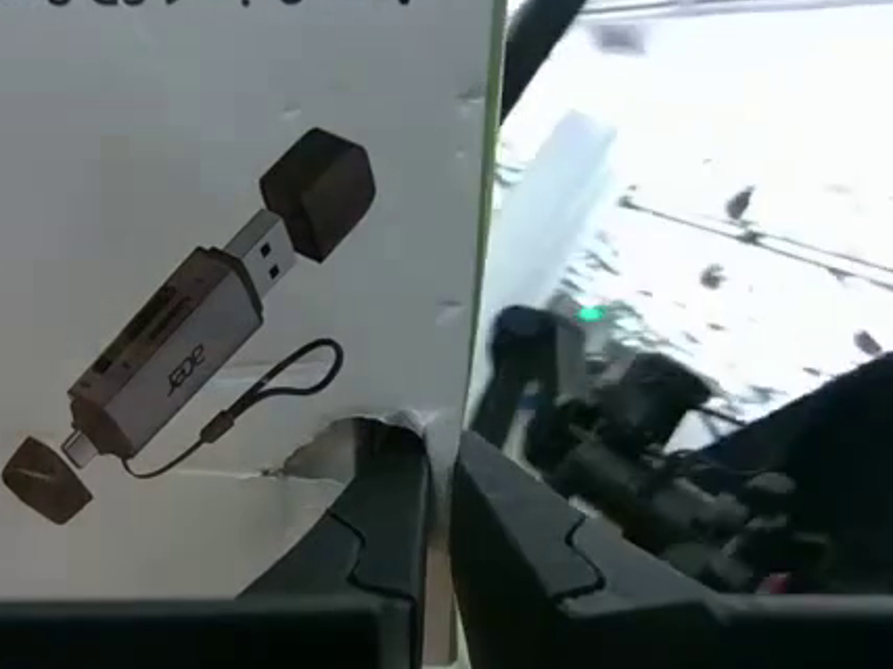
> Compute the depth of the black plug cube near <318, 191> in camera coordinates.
0.09 m.
